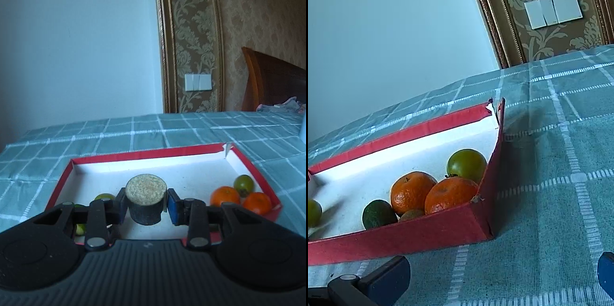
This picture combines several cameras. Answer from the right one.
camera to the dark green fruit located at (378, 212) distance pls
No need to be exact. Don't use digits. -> two hundred thirty-three millimetres
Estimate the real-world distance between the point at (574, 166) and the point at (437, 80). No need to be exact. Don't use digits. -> seven hundred eighty-seven millimetres
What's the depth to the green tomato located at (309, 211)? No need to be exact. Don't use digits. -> three hundred twelve millimetres
